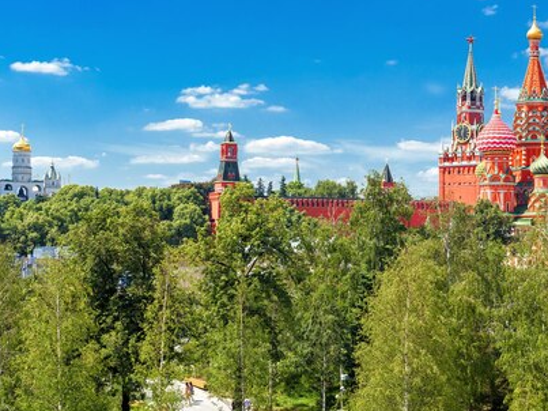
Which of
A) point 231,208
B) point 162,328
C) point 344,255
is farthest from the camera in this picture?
point 344,255

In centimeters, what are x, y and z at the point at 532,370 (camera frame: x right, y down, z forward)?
(923, 590, 3335)

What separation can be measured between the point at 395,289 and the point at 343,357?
38.7 feet

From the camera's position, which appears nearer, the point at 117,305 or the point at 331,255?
the point at 117,305

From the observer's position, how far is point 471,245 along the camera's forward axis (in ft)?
158

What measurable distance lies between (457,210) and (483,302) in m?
11.9

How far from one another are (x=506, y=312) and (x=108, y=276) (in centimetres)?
1530

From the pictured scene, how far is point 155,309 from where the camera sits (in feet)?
112

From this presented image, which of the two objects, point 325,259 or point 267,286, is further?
point 325,259

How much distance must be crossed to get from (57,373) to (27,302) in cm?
788

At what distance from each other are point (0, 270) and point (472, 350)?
20752mm

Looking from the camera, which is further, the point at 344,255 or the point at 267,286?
the point at 344,255

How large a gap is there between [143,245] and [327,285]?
12680 millimetres

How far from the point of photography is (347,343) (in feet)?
146

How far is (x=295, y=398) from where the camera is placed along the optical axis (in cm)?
5021

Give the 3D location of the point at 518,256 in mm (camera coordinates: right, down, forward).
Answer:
(9774, 2039, 37352)

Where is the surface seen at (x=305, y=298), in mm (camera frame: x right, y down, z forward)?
(1596, 4756, 47635)

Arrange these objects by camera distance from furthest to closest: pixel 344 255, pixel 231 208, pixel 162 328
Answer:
1. pixel 344 255
2. pixel 231 208
3. pixel 162 328

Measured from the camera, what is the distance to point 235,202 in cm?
4122

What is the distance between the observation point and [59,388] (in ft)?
107

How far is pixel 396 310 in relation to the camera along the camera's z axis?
109 feet

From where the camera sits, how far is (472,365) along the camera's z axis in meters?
38.3

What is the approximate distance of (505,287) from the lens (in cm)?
3645
